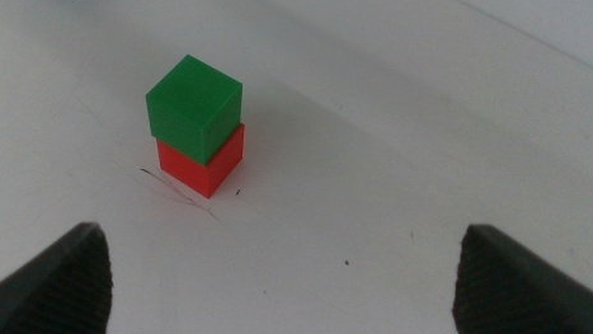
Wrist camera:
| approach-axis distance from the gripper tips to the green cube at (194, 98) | 28.4 cm. |
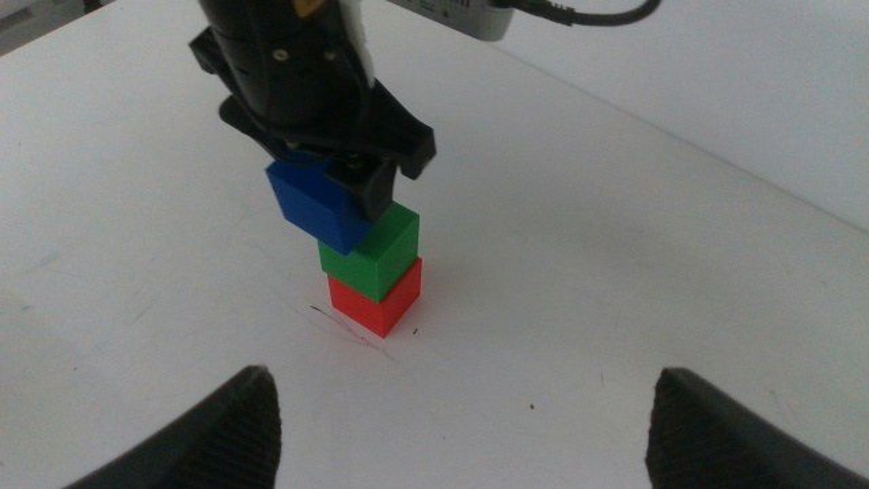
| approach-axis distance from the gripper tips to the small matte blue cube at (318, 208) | 23.7 cm. |
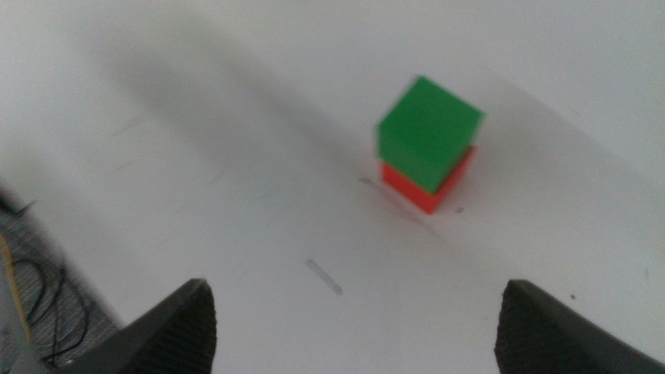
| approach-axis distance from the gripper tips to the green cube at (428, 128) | 21.2 cm. |
